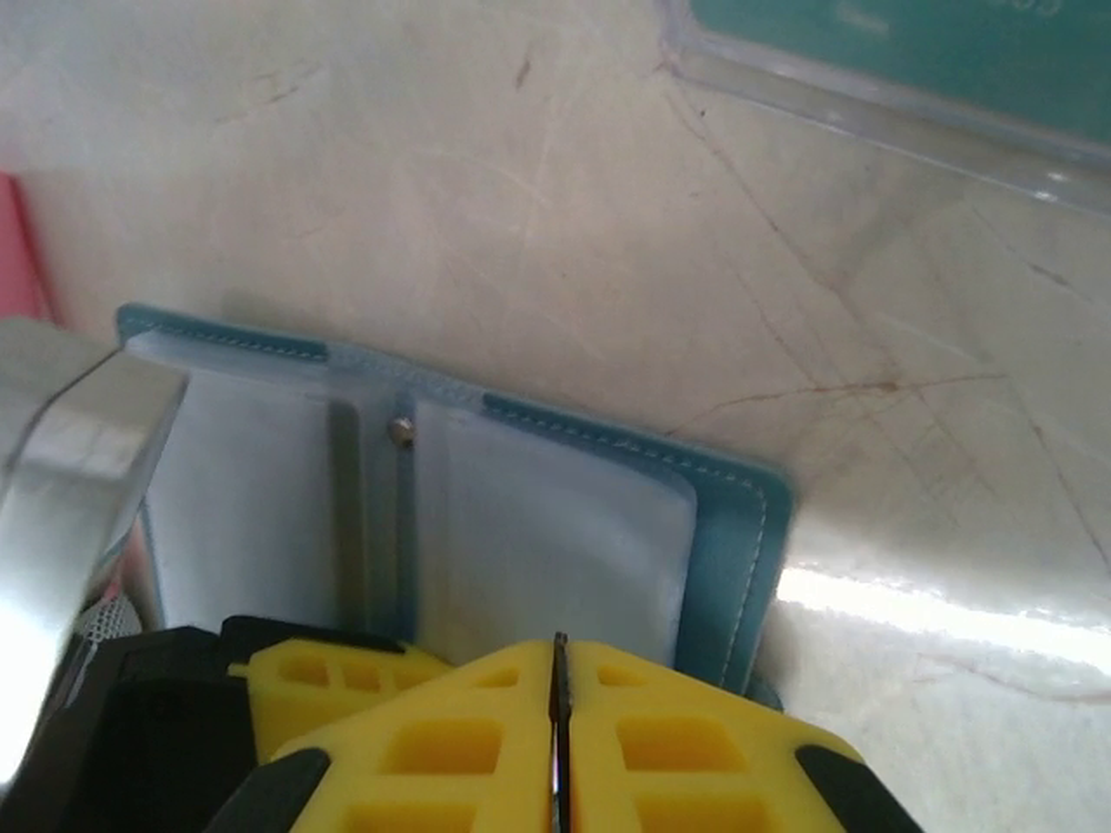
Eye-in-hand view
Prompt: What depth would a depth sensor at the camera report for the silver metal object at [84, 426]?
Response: ~6.7 cm

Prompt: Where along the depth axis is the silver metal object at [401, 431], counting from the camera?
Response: ~14.0 cm

